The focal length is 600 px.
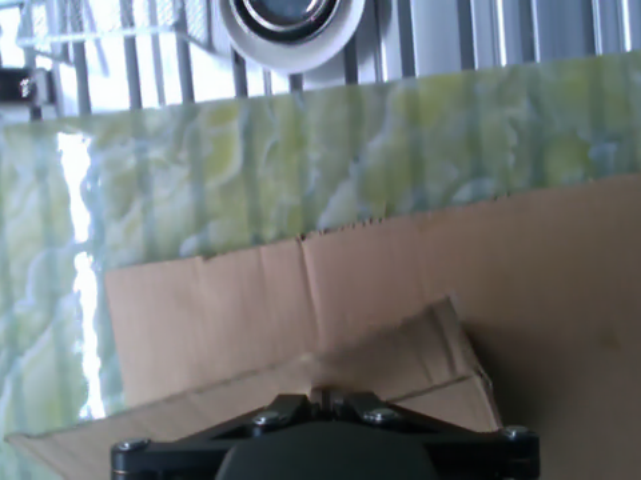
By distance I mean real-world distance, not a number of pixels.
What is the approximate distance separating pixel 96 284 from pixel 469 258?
0.865 feet

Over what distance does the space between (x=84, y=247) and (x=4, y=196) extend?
7.2 centimetres

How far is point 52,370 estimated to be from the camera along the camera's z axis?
0.450 metres

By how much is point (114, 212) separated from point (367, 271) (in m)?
0.187

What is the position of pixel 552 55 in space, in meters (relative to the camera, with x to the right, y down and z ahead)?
(0.148, -0.118, 0.383)

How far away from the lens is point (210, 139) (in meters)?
0.422

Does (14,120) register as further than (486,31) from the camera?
Yes

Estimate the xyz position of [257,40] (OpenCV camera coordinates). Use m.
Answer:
(-0.041, -0.131, 0.396)

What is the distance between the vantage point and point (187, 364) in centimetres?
42.4

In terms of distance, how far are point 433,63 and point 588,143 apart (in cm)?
11.1

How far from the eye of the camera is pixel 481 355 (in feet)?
1.281

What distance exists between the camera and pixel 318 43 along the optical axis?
39.0cm

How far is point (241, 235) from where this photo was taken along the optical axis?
1.379ft

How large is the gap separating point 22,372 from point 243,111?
253 mm

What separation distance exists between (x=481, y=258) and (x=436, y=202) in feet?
0.154

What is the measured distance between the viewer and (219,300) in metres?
0.418

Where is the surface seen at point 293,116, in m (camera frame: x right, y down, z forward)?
(-0.019, -0.084, 0.411)

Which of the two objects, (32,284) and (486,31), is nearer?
(486,31)

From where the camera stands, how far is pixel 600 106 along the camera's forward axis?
0.378 metres

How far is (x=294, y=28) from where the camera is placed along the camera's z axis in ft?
1.288
